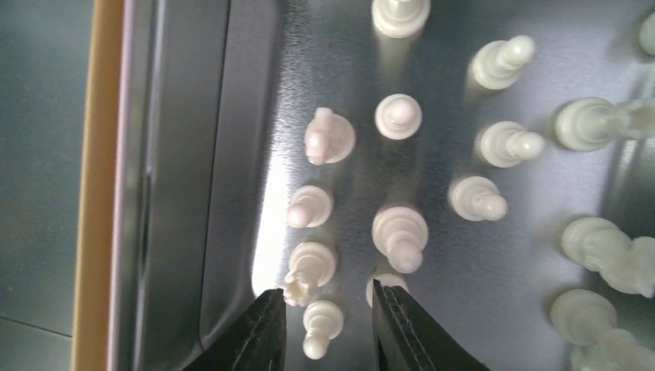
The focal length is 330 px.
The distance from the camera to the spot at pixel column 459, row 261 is 125mm.
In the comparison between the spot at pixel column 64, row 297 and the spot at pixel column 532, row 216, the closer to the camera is the spot at pixel column 532, row 216.
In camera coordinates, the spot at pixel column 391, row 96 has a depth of 116mm.
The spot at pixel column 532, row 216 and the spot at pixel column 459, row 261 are 31mm apart.
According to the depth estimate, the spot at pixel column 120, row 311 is 92mm from the camera.
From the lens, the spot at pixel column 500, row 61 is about 99mm away.
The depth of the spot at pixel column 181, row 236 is 119mm.
